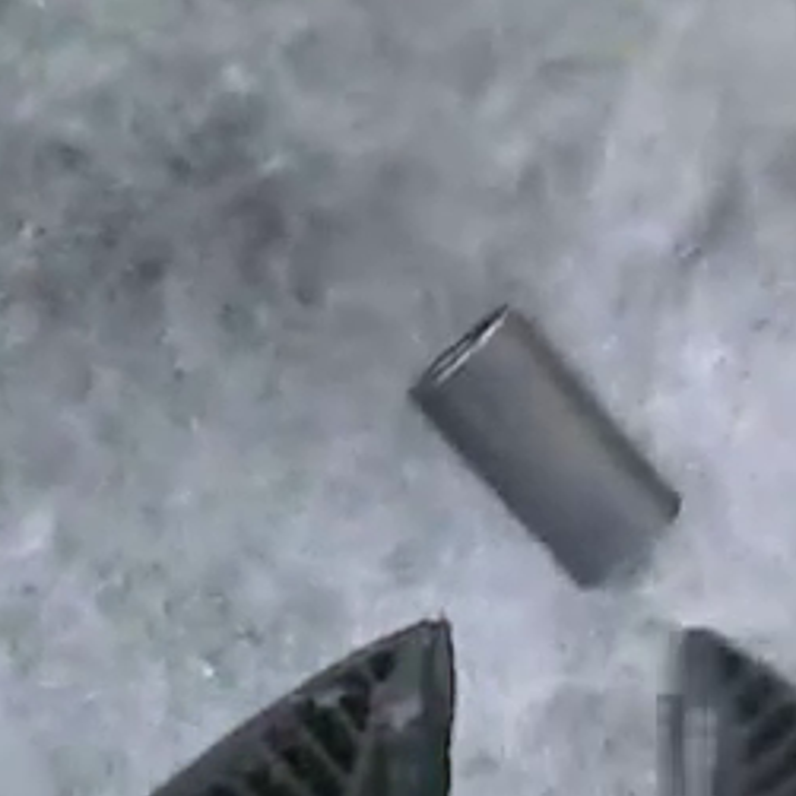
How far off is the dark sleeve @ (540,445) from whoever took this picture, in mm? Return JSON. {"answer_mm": 180}
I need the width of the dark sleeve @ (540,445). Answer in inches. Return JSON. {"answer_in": 0.7}
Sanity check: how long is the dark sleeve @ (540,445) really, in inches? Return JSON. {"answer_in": 1.5}
